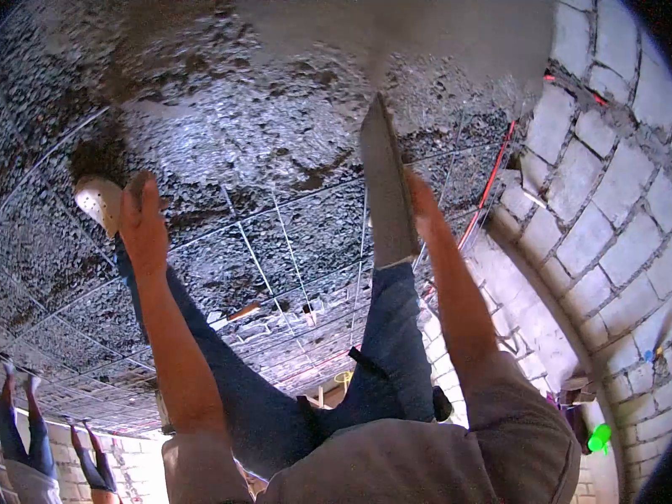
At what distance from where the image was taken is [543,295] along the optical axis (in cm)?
121.3

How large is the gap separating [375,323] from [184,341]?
1.521 ft

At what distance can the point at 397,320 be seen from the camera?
642 millimetres

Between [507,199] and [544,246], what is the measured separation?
336 mm

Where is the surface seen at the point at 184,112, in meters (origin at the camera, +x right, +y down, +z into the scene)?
(-0.270, -0.258, 0.361)

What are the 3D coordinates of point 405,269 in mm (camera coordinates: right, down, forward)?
(210, 52, 762)

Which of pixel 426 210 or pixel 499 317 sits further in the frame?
pixel 499 317

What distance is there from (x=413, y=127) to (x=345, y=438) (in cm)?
79.5

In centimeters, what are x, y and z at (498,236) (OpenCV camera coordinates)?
(97.9, -9.8, 132.7)

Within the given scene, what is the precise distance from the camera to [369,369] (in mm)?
530

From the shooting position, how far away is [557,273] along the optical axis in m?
1.043

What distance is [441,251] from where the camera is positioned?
0.400 metres

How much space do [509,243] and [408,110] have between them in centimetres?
110.9

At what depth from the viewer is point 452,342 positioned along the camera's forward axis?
1.174 feet

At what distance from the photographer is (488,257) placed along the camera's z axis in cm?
142.4

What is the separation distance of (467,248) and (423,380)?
1236 mm

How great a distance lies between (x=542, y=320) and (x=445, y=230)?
1.288 meters

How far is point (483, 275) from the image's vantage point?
1.601m

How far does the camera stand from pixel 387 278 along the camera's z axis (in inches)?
29.10
